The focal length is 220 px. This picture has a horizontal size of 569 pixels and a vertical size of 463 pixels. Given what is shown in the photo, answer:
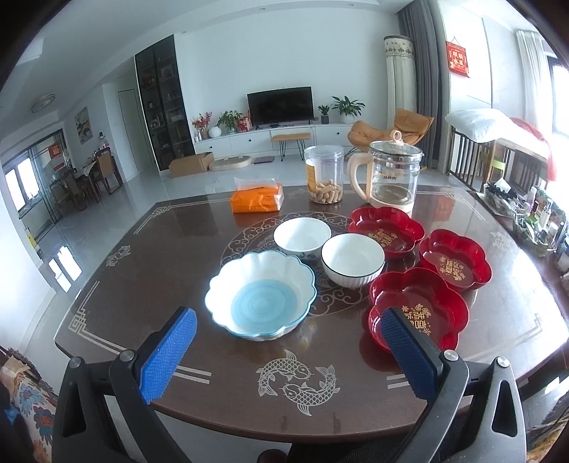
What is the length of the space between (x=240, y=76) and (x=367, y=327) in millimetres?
3251

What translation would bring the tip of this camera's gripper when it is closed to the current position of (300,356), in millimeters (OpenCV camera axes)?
(19, 127, 160)

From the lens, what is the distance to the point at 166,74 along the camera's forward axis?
212.3 cm

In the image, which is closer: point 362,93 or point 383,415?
point 383,415

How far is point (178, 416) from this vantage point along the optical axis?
0.712ft

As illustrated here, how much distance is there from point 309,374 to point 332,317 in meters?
0.104

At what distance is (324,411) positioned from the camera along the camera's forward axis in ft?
0.724

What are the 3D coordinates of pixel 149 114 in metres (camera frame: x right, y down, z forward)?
(-2.209, -2.084, 2.507)

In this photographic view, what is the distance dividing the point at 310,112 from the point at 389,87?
3.701ft

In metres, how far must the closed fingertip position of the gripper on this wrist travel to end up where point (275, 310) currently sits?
0.234

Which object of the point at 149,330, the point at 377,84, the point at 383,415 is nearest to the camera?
the point at 383,415

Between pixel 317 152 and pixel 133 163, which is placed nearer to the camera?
pixel 317 152

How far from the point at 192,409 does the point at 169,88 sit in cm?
365.2

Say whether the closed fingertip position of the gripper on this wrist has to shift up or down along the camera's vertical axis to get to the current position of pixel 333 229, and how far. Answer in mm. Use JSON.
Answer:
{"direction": "up", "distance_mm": 71}

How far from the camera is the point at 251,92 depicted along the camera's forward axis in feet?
8.025

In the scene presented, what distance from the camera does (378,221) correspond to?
1.681 ft

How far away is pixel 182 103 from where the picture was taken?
7.994 feet

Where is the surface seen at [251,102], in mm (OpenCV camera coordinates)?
(-493, -1941, 2511)

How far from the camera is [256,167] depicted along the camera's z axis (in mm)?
2597

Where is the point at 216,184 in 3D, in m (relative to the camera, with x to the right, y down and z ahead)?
(-0.803, -0.679, 2.315)

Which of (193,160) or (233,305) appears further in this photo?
(193,160)

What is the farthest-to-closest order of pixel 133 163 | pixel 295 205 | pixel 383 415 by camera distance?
1. pixel 133 163
2. pixel 295 205
3. pixel 383 415

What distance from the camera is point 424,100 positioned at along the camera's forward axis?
1802 mm

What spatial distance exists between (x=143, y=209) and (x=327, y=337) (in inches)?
102.86

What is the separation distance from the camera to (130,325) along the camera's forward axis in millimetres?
346

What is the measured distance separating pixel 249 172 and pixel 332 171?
206.1 cm

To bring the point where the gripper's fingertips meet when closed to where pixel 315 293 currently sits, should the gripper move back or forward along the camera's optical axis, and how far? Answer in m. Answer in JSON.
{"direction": "forward", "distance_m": 0.184}
